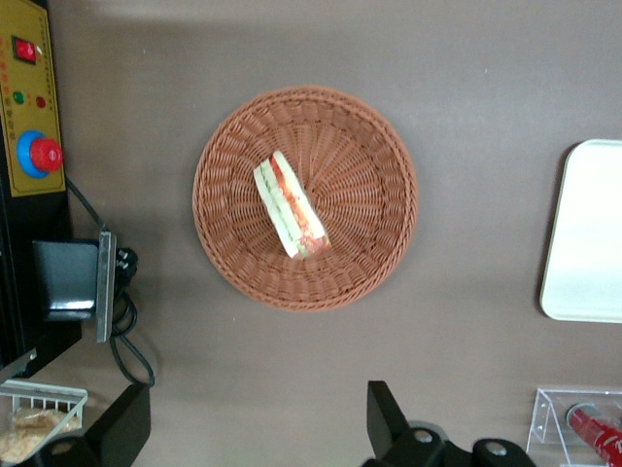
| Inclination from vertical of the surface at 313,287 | 40° |
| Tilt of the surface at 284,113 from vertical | 33° |
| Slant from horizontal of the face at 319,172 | 1° |
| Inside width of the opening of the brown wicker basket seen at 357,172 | 0.276 meters |
